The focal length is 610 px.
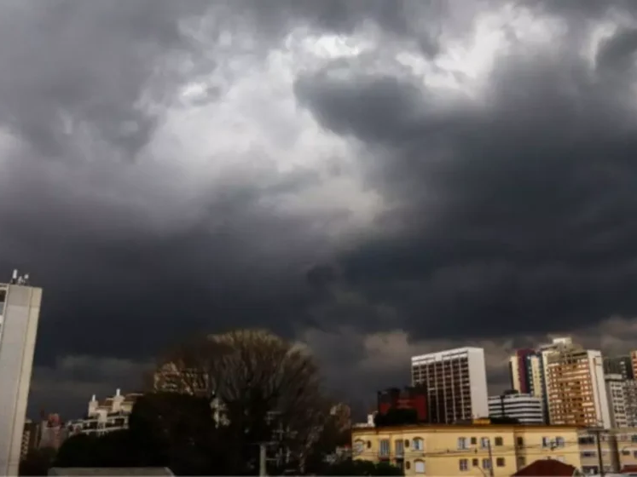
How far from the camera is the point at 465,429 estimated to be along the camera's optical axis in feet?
172

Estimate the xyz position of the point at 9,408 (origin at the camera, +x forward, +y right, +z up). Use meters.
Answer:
(57.93, -29.13, -16.08)

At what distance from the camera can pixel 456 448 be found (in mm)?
51280

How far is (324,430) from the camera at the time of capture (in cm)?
4287

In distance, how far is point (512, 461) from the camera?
5316 centimetres

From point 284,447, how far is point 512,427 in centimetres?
2446

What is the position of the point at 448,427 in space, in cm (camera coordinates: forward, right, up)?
(5176, 1109, -1606)

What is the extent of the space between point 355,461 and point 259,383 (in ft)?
38.1

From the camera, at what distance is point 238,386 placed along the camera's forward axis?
42463mm

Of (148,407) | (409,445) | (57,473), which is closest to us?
(57,473)

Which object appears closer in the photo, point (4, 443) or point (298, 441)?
point (298, 441)

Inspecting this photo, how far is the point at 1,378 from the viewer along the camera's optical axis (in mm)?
58410

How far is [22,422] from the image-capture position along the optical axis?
192 ft

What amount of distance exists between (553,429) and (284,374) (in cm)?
2858

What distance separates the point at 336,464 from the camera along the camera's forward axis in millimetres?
43046

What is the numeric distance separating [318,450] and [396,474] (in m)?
10.6

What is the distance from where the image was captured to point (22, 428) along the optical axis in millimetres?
58606

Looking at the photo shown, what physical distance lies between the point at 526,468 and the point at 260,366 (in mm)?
21187

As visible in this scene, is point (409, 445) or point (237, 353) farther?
point (409, 445)

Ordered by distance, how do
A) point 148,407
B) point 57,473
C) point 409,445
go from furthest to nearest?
1. point 409,445
2. point 148,407
3. point 57,473

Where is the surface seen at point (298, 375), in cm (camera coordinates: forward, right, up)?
(4364, -146, -979)

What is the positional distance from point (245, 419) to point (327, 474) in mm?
6722

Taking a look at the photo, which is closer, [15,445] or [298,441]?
[298,441]
